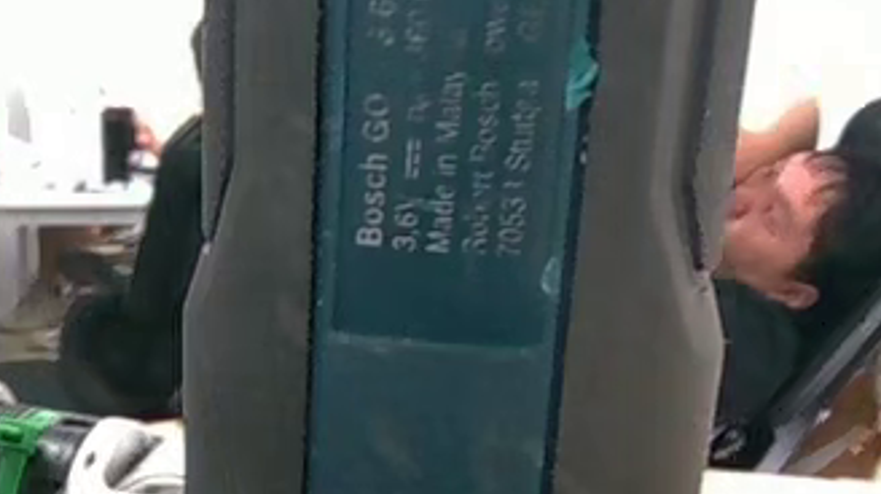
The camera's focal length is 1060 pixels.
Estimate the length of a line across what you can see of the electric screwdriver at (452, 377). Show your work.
Real size ≈ 3.5 cm
Edges: (187, 367), (713, 388)
Size in pixels = √((713 − 187)² + (388 − 367)²) = 526 px
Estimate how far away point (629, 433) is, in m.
0.067
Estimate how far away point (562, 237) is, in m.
0.063
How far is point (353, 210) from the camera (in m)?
0.063
